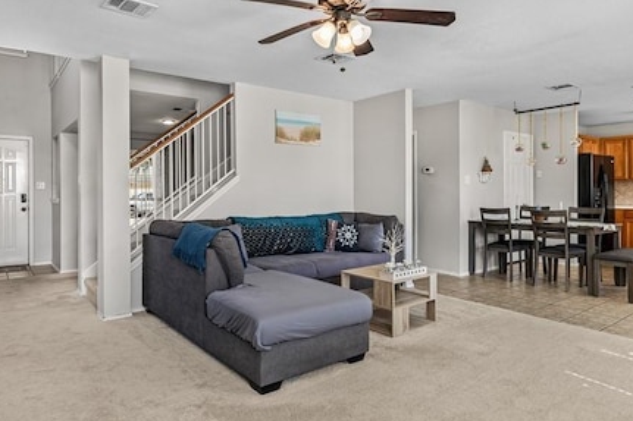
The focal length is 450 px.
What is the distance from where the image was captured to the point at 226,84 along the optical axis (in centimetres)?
551

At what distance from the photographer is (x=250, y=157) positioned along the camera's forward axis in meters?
5.41

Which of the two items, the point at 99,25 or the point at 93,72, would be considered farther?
the point at 93,72

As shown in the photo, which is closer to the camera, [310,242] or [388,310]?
[388,310]

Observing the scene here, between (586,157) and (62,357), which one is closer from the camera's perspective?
(62,357)

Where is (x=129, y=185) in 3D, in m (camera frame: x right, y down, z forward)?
(-1.86, -0.25, 4.37)

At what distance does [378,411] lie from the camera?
94.5 inches

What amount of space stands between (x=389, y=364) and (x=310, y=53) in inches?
112

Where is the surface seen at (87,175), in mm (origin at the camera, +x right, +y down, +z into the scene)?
(-2649, -405, 5063)

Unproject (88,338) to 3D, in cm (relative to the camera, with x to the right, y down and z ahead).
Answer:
(-188, 105, 361)

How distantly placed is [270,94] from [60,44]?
2.42 metres

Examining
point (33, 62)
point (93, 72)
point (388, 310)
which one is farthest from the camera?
point (33, 62)

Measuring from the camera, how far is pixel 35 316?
4.22 meters

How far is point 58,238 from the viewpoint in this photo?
6.64 m

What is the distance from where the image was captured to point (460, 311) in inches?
174

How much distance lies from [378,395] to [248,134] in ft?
11.9

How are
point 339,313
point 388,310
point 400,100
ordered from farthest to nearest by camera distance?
1. point 400,100
2. point 388,310
3. point 339,313

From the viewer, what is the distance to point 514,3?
319cm

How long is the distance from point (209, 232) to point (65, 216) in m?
4.29

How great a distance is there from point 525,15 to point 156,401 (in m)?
3.65

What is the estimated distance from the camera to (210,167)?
5.20 metres

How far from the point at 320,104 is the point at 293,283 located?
11.3ft

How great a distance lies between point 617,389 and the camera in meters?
2.72
